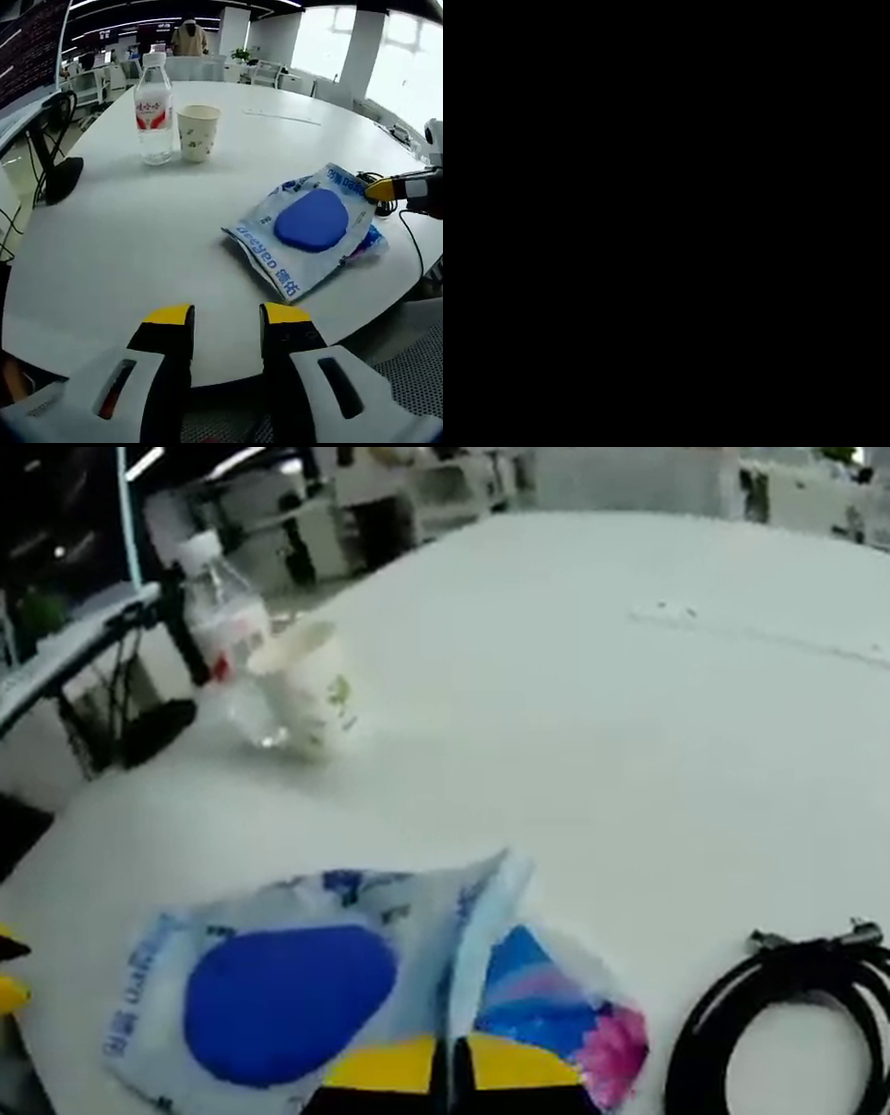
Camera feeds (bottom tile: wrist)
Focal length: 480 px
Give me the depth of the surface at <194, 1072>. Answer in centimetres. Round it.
16 centimetres
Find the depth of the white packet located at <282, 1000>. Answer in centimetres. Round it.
17 centimetres
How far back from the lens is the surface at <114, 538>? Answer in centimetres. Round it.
37 centimetres
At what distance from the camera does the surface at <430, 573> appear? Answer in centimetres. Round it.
67 centimetres
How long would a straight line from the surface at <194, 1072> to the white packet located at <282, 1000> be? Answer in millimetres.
57 millimetres
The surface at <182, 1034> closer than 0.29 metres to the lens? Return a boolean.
true
